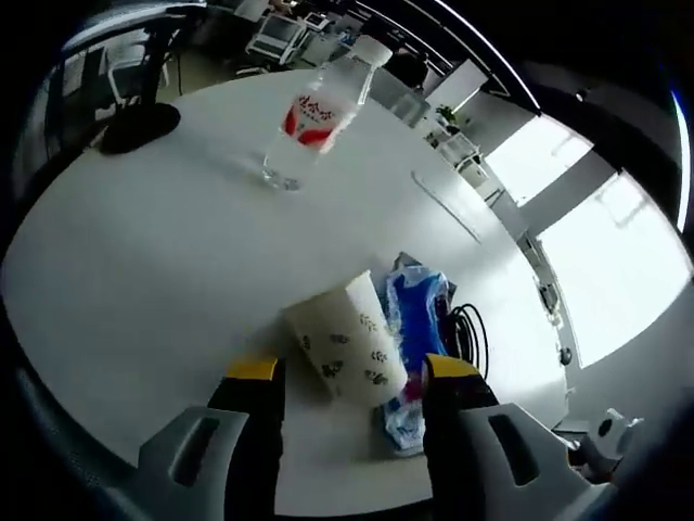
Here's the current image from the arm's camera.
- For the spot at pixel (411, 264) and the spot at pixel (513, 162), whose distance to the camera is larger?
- the spot at pixel (513, 162)
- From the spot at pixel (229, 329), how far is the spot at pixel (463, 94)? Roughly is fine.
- 246 inches
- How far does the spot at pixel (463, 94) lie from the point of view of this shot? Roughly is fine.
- 160 inches
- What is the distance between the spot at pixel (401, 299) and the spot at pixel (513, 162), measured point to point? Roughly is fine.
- 169 inches
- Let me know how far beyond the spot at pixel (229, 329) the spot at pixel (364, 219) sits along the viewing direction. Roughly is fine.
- 6 inches
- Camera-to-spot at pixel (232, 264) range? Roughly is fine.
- 6 inches
